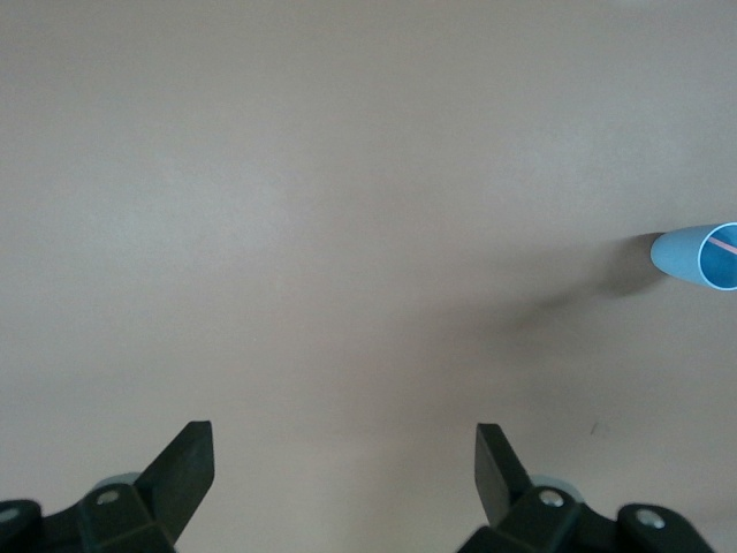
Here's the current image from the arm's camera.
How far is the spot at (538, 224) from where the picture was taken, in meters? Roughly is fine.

0.60 meters

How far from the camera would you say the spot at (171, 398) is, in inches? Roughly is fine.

24 inches

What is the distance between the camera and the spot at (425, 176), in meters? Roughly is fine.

0.59 meters

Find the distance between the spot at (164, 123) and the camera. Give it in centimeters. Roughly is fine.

57 centimeters

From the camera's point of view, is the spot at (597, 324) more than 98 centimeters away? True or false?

false

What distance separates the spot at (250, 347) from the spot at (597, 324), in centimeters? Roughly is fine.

48 centimeters

